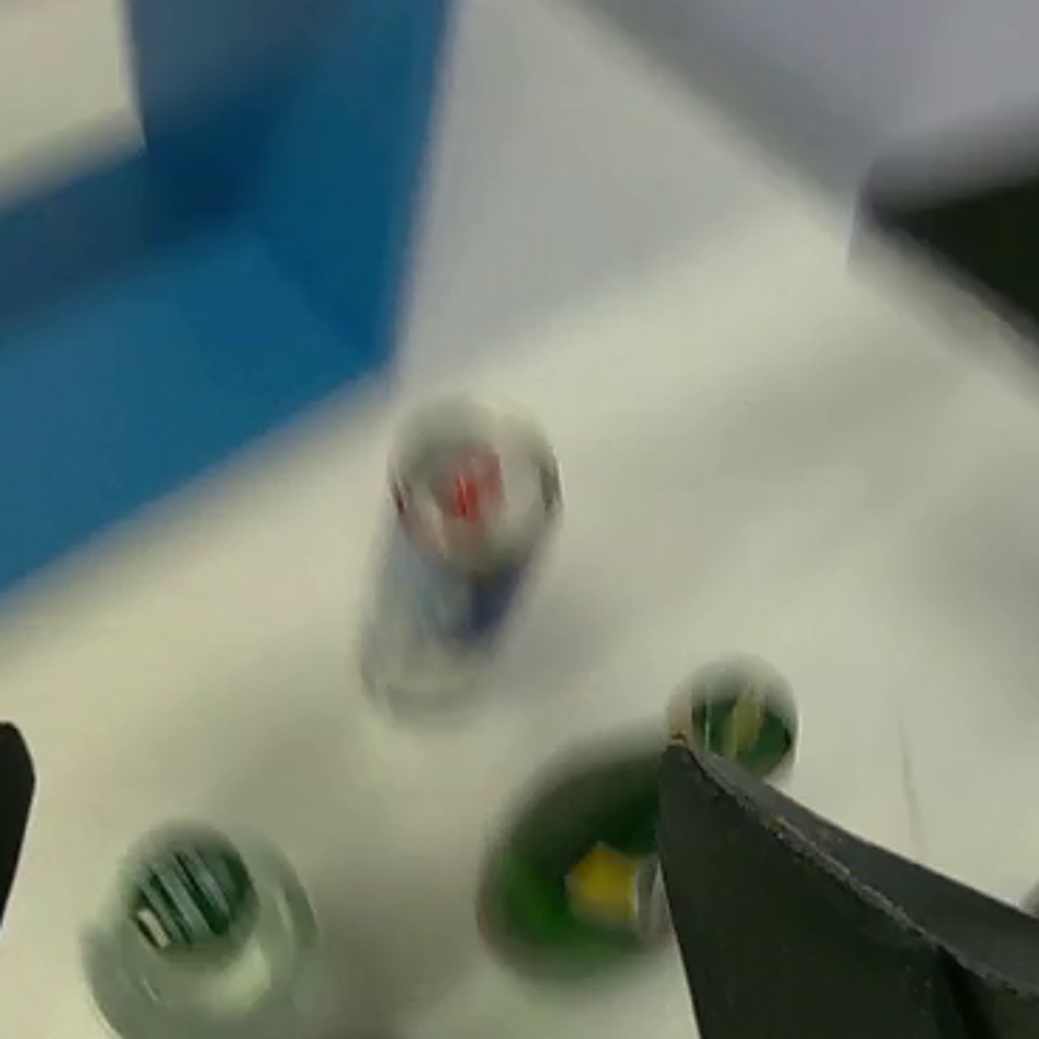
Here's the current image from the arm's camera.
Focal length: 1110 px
Determine the physical width of the silver can at (478, 487). Measure in inches. No need to be exact. Digits only. Answer: 2
